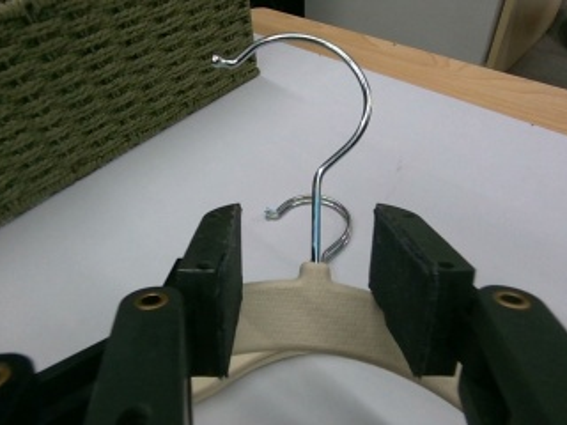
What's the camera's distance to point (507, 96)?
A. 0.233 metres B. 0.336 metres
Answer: B
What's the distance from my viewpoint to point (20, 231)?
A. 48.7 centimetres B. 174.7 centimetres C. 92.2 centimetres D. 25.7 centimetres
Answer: D
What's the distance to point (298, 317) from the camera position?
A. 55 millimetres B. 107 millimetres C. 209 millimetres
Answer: B
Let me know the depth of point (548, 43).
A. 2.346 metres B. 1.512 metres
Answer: B
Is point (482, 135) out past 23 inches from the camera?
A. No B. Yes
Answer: A
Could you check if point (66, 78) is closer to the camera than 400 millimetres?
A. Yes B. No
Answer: A
